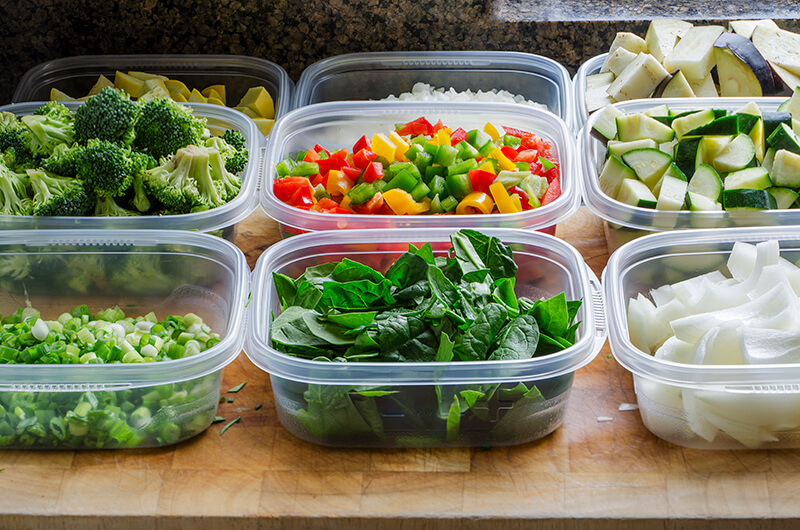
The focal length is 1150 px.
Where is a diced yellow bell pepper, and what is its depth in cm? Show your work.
Location: (405, 202)
Opposite edges: (383, 196), (429, 209)
Span in pixels = √((429 - 383)² + (209 - 196)²) = 48 px
Real span ≈ 2.9 cm
Depth = focal length × real span / span in pixels = 1150 × 2.9 / 48 = 69.5 cm
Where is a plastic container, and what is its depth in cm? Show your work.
Location: (422, 378)
Opposite edges: (251, 357), (602, 342)
Span in pixels = √((602 - 251)² + (357 - 342)²) = 351 px
Real span ≈ 18.1 cm
Depth = focal length × real span / span in pixels = 1150 × 18.1 / 351 = 59.3 cm
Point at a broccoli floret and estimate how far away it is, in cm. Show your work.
Location: (167, 128)
Opposite edges: (136, 131), (205, 124)
Span in pixels = √((205 - 136)² + (131 - 124)²) = 69 px
Real span ≈ 4.3 cm
Depth = focal length × real span / span in pixels = 1150 × 4.3 / 69 = 71.7 cm
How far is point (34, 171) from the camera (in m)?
0.686
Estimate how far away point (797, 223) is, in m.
0.665
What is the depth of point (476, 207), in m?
0.698
